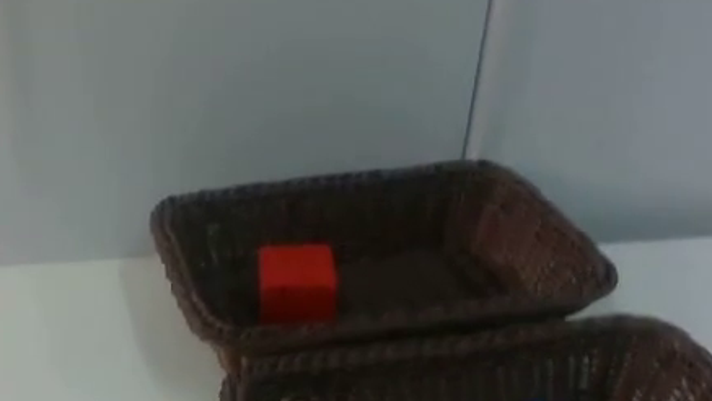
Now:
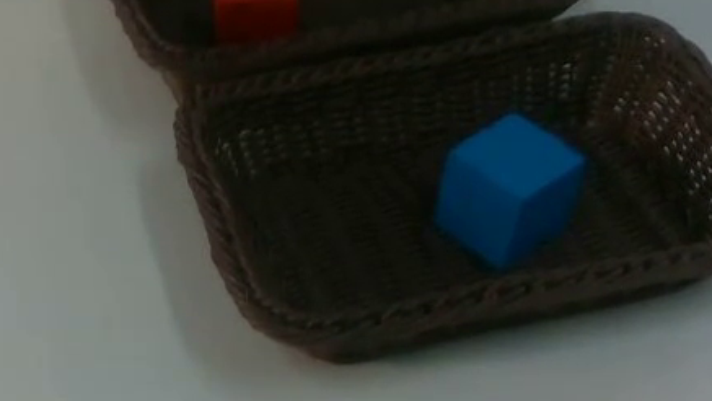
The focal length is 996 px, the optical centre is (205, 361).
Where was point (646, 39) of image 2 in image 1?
[660, 342]
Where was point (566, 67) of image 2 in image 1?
[584, 361]
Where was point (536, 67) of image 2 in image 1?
[557, 359]
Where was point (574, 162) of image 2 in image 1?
out of view
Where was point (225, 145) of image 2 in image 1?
out of view
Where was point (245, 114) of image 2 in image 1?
[285, 387]
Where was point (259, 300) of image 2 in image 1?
out of view
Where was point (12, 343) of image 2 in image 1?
out of view
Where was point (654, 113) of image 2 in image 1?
out of view
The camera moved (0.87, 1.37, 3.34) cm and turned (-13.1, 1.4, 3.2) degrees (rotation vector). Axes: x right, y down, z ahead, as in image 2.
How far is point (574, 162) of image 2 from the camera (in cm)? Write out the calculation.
Same point in image 1: out of view, so can't triangulate
Depth: about 50.4 cm
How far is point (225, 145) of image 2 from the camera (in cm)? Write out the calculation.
Same point in image 1: out of view, so can't triangulate
Depth: about 55.7 cm
